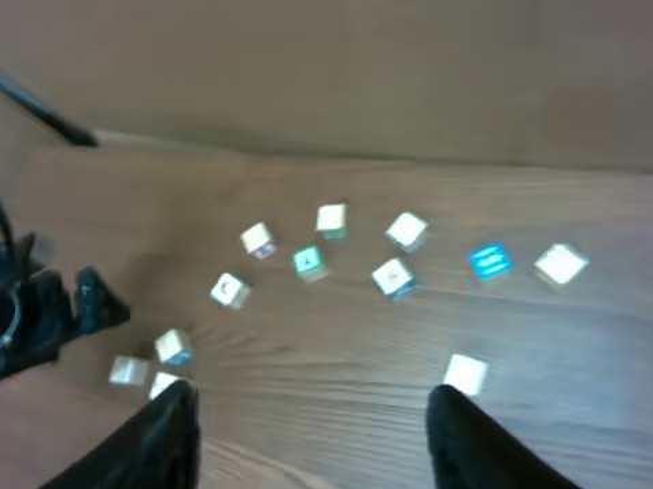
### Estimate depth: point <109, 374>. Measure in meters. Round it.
around 0.59 meters

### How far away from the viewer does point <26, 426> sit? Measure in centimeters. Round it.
around 60 centimeters

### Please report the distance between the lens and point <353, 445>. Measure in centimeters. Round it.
around 45 centimeters

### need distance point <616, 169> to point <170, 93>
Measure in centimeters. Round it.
around 55 centimeters

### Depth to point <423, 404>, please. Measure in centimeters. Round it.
around 45 centimeters

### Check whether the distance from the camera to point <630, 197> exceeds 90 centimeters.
no

